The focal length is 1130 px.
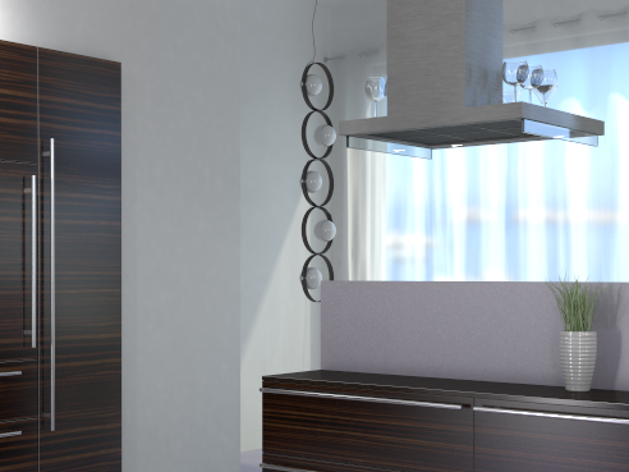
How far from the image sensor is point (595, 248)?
26.2ft

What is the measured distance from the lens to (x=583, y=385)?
4.76m

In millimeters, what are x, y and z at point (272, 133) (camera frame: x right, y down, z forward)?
(-325, -788, 8803)

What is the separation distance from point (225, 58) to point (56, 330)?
2.17 meters

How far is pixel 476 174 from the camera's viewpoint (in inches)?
337

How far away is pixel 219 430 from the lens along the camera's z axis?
690 cm

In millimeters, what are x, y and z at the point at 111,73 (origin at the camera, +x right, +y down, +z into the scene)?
(-1105, -888, 6148)

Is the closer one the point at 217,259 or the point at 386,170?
the point at 217,259

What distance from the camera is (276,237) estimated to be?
882 centimetres

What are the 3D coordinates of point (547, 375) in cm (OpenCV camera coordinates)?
(100, 60, 502)

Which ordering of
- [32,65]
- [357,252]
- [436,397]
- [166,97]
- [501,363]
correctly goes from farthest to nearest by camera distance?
[357,252], [166,97], [32,65], [501,363], [436,397]

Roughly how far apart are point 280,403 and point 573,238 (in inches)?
140

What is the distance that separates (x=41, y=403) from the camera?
5.68 meters

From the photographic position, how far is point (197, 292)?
6.77 m

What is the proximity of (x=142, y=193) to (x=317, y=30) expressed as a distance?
3.38 meters

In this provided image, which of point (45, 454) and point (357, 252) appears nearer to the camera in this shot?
point (45, 454)

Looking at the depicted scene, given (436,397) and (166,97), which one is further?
(166,97)

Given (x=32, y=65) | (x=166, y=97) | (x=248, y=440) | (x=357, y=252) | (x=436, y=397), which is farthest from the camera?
(x=357, y=252)

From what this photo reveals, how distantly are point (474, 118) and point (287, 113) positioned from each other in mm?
3769

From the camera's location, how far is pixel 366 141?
233 inches

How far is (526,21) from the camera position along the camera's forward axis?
8449mm

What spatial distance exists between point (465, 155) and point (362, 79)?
114 centimetres

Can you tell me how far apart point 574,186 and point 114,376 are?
3.69 m
